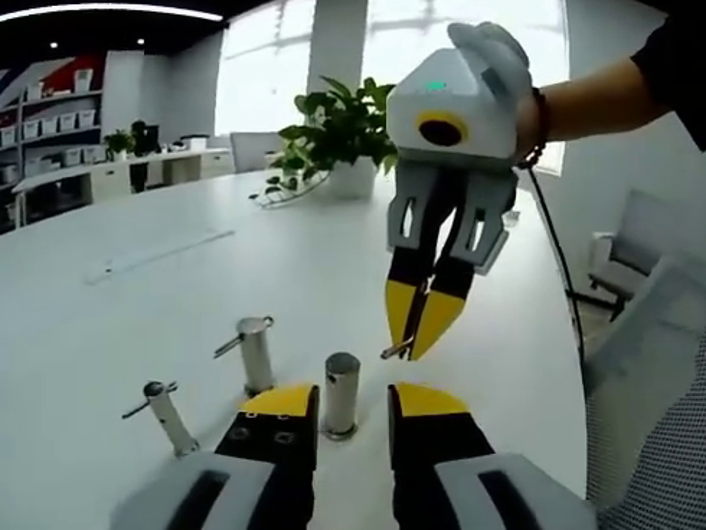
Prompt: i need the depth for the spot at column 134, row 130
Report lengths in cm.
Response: The camera is separated from the spot at column 134, row 130 by 277.5 cm.

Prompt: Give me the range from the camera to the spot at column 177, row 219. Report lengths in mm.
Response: The estimated depth of the spot at column 177, row 219 from the camera is 590 mm.

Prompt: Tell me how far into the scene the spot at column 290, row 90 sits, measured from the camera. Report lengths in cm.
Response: From where the picture was taken, the spot at column 290, row 90 is about 304.7 cm away.

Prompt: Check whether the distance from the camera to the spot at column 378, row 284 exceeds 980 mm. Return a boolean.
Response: False

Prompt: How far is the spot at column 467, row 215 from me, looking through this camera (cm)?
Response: The distance between the lens and the spot at column 467, row 215 is 17.2 cm.

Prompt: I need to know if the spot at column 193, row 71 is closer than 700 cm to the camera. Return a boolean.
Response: True

